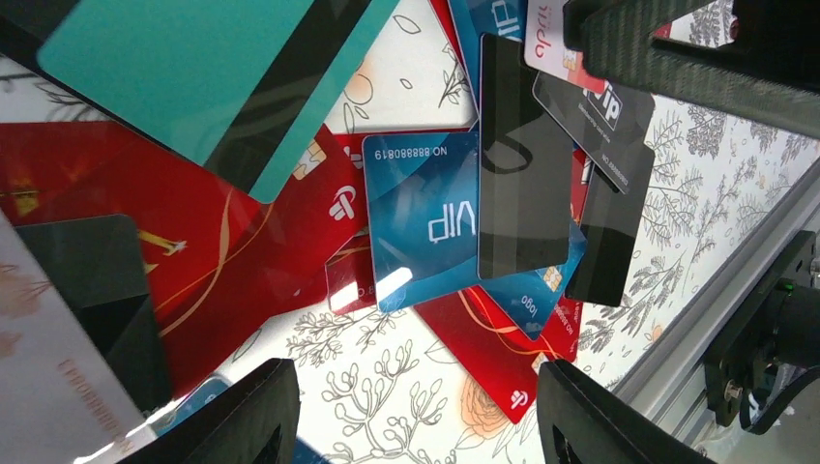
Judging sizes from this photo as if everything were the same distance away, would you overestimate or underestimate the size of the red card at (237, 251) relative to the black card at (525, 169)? overestimate
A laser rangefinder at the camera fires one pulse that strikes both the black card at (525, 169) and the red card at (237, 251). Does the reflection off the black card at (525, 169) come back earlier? no
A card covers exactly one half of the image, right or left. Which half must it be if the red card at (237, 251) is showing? right
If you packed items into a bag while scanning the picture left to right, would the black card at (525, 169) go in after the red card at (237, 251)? yes
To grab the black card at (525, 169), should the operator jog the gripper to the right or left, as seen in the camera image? right
